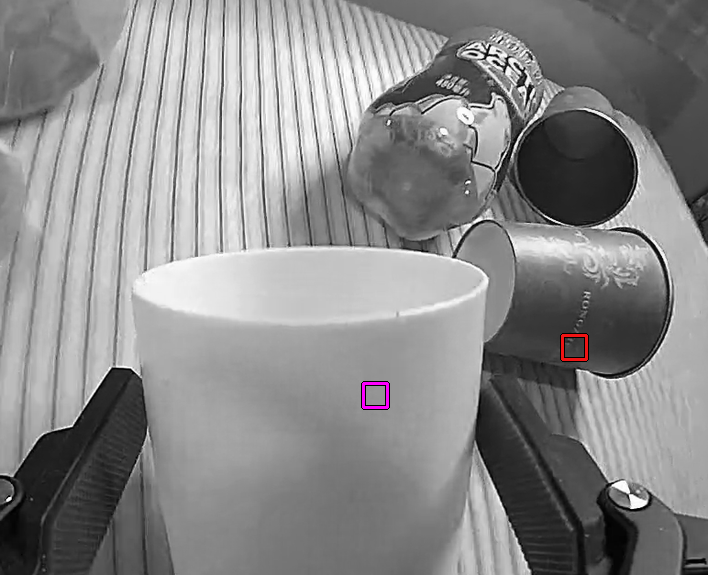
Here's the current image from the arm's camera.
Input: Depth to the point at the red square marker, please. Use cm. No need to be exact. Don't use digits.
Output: twenty-two centimetres
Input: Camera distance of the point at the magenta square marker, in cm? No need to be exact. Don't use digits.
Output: nine centimetres
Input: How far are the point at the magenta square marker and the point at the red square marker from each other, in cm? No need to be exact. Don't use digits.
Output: sixteen centimetres
